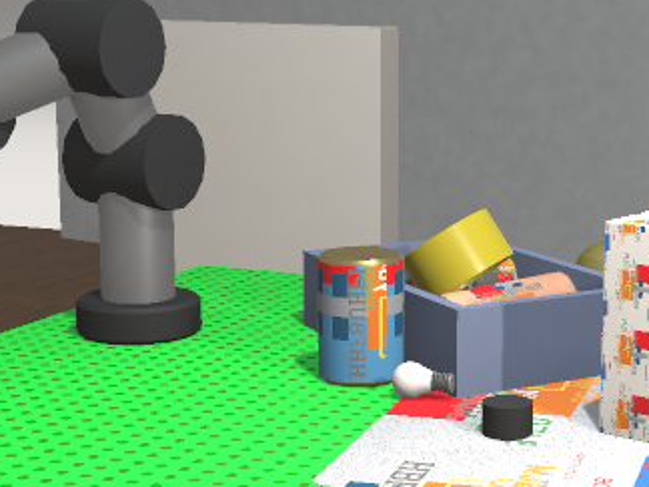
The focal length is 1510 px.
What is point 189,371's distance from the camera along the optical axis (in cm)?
134.5

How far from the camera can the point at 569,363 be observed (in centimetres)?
129.1

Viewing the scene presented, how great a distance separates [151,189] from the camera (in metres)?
1.415

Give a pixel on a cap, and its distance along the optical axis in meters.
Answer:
(507,417), 1.125 meters

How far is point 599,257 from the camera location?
1.566 meters

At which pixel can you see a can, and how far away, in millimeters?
(361, 315), 1270 millimeters

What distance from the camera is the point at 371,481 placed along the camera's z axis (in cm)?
104.4

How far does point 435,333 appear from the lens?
4.161 ft

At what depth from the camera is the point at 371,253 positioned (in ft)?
4.252
